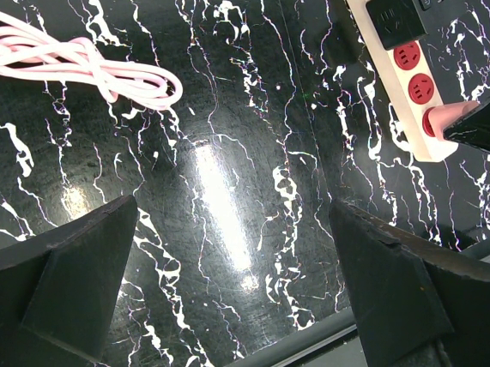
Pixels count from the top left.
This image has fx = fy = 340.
Operator: Based on the image, should the gripper go left or right to approach the power strip?
Robot: right
Operator: Is a 170 mm forward movement of the gripper going to undershoot the power strip with the fingertips? Yes or no?
Robot: yes
